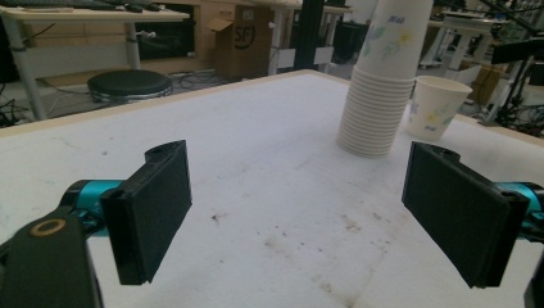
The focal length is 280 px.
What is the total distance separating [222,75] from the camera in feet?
9.017

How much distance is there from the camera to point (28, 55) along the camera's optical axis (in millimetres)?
1428

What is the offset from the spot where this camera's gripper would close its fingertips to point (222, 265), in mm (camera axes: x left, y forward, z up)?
(44, 82, -70)

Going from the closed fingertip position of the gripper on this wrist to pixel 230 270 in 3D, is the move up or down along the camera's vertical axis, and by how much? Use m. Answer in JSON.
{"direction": "down", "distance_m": 0.073}

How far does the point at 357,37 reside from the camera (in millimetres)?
3306

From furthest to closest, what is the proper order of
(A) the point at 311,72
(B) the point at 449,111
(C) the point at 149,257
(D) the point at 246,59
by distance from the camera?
(D) the point at 246,59, (A) the point at 311,72, (B) the point at 449,111, (C) the point at 149,257

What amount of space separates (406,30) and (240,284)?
284 millimetres

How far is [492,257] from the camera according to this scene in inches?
2.65

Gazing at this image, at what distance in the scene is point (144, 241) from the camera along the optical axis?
0.071 metres

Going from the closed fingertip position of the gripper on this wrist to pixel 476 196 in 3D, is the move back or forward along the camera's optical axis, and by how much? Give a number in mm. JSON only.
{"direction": "back", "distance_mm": 42}

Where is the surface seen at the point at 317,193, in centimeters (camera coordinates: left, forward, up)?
(-4.5, 27.7, -3.9)

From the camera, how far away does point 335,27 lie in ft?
10.263

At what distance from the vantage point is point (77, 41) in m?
1.828

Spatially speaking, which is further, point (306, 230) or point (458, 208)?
point (306, 230)

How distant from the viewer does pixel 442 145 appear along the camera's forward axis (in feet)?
1.374

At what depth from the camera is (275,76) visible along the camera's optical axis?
0.650 m

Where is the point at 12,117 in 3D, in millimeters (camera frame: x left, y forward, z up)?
(1443, 1534, 203)

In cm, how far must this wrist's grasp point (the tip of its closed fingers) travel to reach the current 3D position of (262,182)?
17.2

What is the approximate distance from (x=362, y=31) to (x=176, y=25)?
6.840ft

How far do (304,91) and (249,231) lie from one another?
0.402m

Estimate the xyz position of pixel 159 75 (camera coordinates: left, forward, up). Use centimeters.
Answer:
(50.2, 123.8, 35.2)

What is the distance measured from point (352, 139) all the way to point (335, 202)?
113 millimetres

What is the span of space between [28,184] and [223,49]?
260.6 centimetres

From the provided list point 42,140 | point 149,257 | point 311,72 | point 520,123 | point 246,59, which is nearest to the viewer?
point 149,257

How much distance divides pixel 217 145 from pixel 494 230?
29.9 cm

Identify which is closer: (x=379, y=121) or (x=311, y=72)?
(x=379, y=121)
